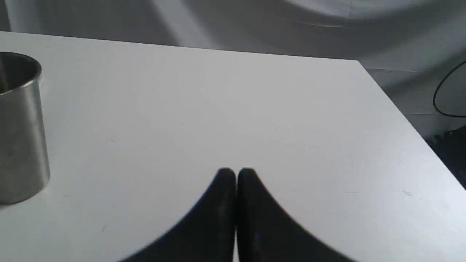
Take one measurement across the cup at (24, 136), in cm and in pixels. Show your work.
Real size: about 14.0 cm
Endpoints: (24, 55), (24, 200)
Apparent size = 200 - 55 = 145 px
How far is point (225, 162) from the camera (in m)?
0.401
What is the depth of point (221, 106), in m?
0.508
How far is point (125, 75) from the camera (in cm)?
54.5
